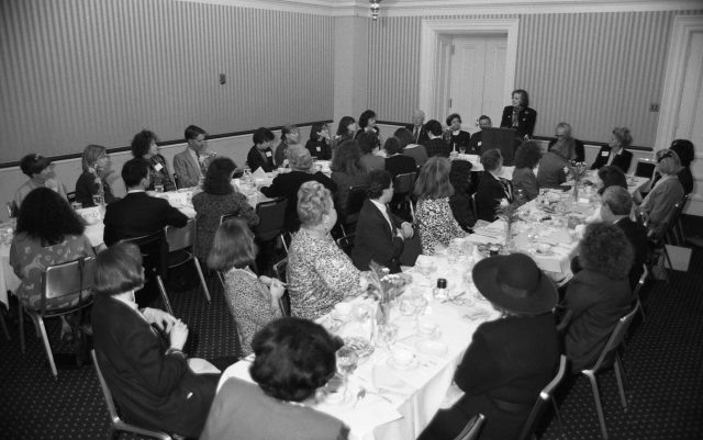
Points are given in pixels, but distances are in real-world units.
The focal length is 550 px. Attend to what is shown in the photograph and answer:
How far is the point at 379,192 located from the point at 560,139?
359 cm

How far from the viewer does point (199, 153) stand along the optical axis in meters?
6.91

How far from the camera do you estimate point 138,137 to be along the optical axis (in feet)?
20.3

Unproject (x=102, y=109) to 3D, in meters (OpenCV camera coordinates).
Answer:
(-3.35, -1.49, 7.44)

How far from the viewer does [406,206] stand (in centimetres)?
782

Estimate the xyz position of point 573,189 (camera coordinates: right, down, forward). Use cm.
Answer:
(247, -34, 613)

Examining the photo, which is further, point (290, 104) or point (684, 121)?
point (290, 104)

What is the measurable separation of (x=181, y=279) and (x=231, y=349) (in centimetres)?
156

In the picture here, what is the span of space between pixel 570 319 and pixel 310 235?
168 centimetres

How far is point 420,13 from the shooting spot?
10594mm

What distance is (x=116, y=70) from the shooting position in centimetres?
752

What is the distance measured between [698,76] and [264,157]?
266 inches

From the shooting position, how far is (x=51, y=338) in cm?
472

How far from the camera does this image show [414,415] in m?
2.56

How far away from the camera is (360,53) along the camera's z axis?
1137 centimetres

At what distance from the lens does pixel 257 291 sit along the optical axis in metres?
3.16

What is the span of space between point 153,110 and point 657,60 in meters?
7.77

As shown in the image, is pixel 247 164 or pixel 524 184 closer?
pixel 524 184

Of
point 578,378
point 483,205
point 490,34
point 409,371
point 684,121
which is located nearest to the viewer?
point 409,371

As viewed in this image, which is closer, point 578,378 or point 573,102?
point 578,378

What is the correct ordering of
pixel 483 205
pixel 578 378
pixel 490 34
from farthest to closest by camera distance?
1. pixel 490 34
2. pixel 483 205
3. pixel 578 378

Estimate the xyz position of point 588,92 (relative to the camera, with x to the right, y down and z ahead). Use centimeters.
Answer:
(398, -214, 930)

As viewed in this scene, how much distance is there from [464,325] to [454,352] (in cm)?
31
